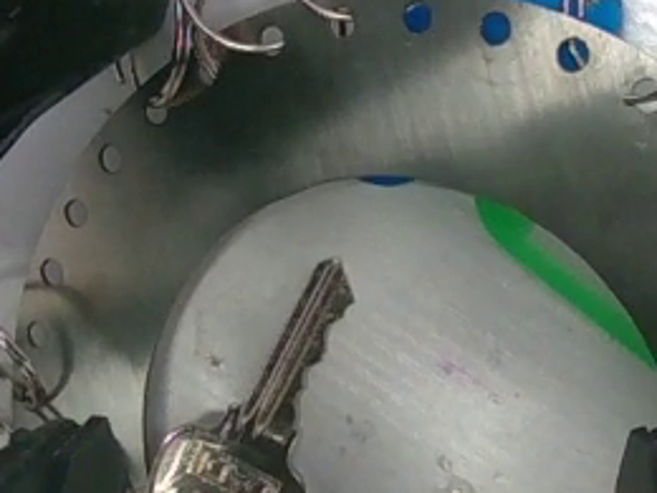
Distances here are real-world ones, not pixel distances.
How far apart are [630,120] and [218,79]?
0.062 metres

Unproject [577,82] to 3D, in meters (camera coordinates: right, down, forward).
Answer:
(0.034, -0.022, 0.148)

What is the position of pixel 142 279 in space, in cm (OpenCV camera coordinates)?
(-3.0, 0.6, 18.0)

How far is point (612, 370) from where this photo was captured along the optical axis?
159 millimetres

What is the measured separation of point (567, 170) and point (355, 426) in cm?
5.4

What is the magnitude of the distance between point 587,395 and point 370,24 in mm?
63

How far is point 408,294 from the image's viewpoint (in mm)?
169

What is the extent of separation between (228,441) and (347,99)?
0.059 m

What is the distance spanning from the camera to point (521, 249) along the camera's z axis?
159 millimetres

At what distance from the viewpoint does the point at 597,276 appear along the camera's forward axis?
15.1 centimetres

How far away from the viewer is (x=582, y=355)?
0.526 ft

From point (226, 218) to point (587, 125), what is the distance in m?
0.058

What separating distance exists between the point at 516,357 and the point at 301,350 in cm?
3.4

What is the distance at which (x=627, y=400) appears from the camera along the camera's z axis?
0.520 ft

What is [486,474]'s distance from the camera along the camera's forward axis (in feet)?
0.547

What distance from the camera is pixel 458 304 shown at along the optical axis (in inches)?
6.55

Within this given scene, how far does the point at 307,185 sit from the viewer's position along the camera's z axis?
0.167 metres

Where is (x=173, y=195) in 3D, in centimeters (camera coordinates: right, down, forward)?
(-2.4, -0.8, 17.6)
